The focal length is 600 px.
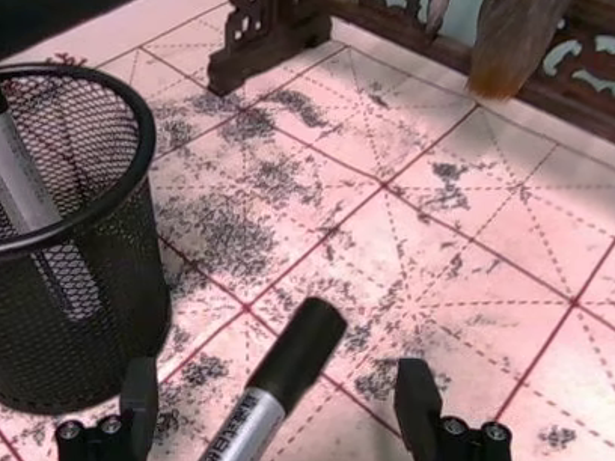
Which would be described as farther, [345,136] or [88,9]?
[88,9]

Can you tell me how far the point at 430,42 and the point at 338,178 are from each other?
3.27 inches

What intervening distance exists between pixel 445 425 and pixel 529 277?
6.05 inches

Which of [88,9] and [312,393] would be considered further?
[88,9]

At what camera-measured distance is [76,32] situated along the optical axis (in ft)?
1.317

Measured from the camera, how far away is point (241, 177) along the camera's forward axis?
312mm

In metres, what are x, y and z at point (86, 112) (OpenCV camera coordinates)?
(-0.083, -0.045, 0.215)

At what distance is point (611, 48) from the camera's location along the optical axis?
260 mm

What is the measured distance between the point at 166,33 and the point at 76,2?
3.53 inches

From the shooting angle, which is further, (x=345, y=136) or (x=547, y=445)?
(x=345, y=136)

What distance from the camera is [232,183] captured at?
308mm

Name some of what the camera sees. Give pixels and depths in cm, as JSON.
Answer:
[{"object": "holder", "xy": [26, 311], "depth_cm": 17.5}, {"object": "marker", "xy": [290, 360], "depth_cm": 22.5}, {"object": "inked sheet", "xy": [404, 235], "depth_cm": 29.3}]

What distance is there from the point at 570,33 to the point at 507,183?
0.089m

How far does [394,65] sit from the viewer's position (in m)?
0.397

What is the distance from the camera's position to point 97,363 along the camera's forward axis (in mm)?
208

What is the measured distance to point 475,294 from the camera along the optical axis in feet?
0.897

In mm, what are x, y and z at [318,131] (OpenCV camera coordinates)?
(6, -57, 343)

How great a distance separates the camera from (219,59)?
350mm
